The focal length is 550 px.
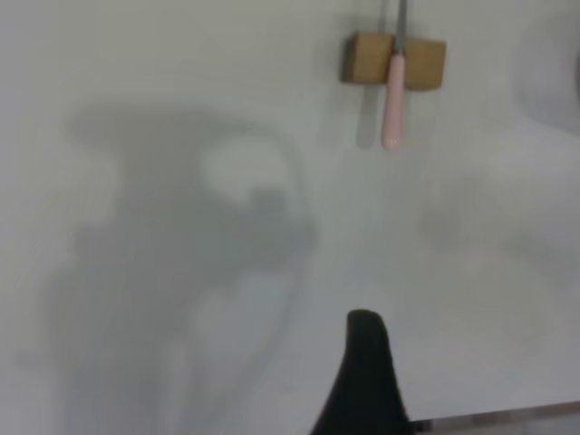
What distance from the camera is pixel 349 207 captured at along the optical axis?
15.97 inches

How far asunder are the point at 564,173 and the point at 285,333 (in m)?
0.246

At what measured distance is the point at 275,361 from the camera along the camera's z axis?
0.404m

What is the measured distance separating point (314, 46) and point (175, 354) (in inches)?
9.41

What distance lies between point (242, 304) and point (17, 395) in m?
0.161

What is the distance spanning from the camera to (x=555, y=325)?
43.9cm

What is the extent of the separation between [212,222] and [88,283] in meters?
0.093

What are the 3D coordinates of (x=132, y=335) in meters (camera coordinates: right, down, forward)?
(-0.113, 0.077, 0.387)

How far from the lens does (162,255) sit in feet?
1.268

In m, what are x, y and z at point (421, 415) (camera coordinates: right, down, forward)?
(0.096, 0.146, 0.426)

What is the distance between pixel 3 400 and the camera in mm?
376

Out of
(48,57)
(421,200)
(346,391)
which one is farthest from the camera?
(421,200)

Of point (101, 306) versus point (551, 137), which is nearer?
point (101, 306)

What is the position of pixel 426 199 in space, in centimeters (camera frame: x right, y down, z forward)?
(9.7, -1.8, 41.5)

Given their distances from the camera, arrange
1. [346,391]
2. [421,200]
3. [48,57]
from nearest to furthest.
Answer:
[346,391] → [48,57] → [421,200]

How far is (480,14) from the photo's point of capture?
0.410 m

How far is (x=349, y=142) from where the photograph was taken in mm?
402

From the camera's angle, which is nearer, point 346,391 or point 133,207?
point 346,391

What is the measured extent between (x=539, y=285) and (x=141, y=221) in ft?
0.996

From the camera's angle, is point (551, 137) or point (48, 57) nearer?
point (48, 57)

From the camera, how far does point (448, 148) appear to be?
0.415 meters

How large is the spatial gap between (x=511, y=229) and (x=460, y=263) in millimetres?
47

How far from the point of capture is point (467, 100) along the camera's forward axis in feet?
1.360
